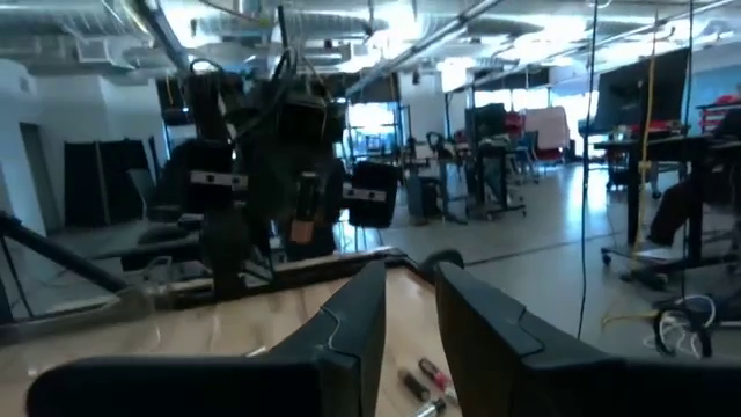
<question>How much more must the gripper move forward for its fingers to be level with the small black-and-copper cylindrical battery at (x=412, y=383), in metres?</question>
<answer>Close to 0.218 m.</answer>
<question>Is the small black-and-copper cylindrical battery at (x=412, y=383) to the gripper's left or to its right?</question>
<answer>Right, as far as I can tell.</answer>
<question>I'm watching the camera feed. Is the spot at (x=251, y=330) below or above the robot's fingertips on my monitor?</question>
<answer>In the picture, the spot at (x=251, y=330) is below the robot's fingertips.</answer>
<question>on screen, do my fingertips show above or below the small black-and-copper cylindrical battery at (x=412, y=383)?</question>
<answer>The fingertips appear above the small black-and-copper cylindrical battery at (x=412, y=383) in the frame.</answer>
